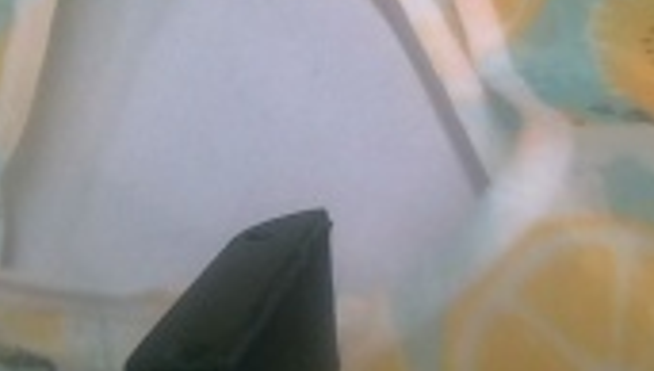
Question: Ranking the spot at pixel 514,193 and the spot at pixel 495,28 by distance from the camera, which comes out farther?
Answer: The spot at pixel 495,28.

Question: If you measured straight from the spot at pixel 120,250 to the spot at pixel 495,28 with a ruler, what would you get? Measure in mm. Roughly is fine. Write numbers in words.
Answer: Eighty-five millimetres.

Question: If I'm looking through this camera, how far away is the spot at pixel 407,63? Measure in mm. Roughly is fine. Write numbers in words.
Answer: One hundred seventy-six millimetres.

